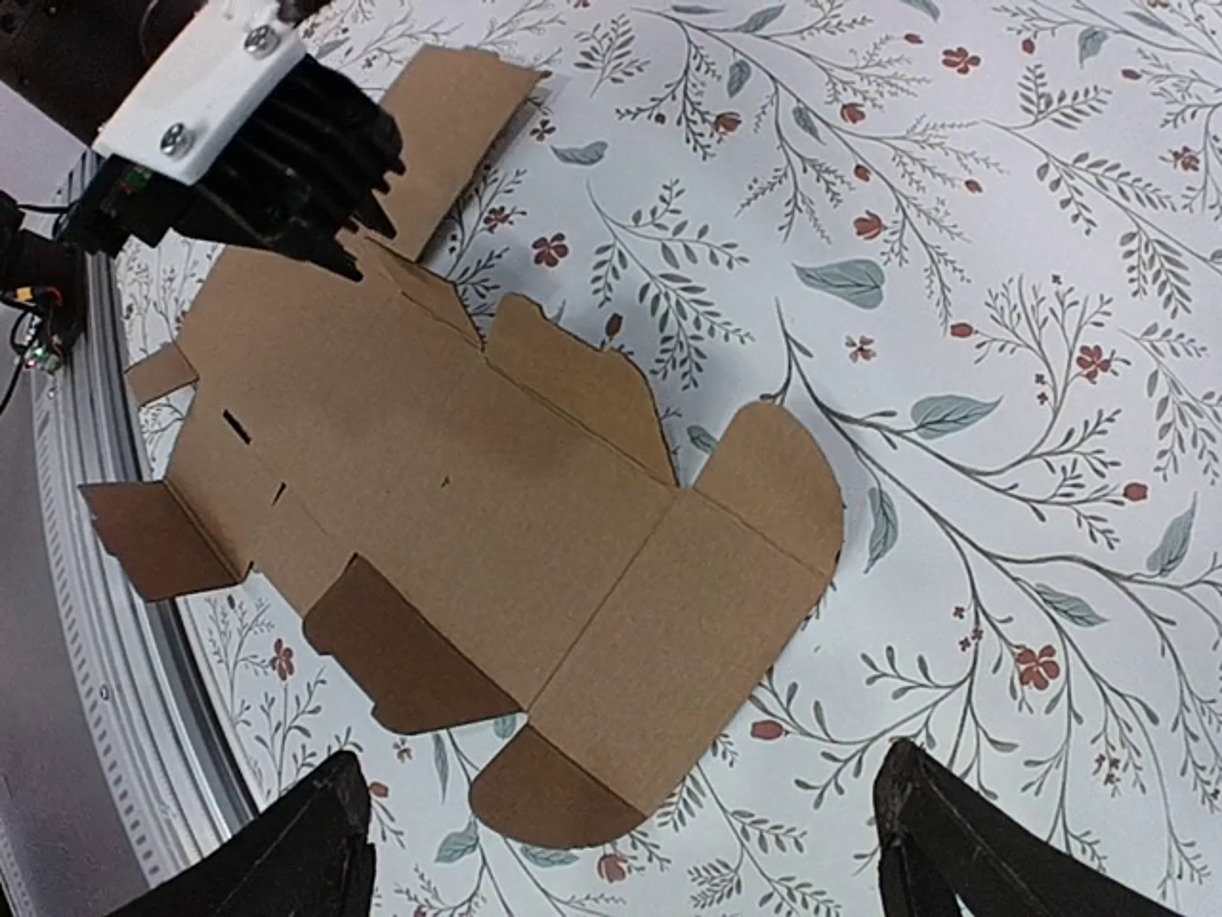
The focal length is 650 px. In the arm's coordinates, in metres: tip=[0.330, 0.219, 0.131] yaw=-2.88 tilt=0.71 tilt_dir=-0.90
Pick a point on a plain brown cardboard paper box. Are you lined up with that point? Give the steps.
Plain brown cardboard paper box: at (478, 530)
Where the gripper would land, going straight down: (740, 682)
Gap right in the picture: about -0.098 m
Gap up in the picture: about 0.057 m
Picture right, in the arm's axes = (cos(yaw), sin(yaw)) = (cos(-2.88), sin(-2.88)) = (-0.966, -0.259)
Picture up, in the arm's axes = (-sin(yaw), cos(yaw)) = (0.259, -0.966)
Move = gap right * picture right + gap up * picture up = -0.098 * (-0.966, -0.259) + 0.057 * (0.259, -0.966) = (0.109, -0.030) m
Target = tip + move = (0.330, 0.219) + (0.109, -0.030) = (0.439, 0.189) m
Distance to move = sqrt(0.109^2 + (-0.030)^2) = 0.113 m
Lined up (within 0.02 m)? 0.113 >= 0.02, so no
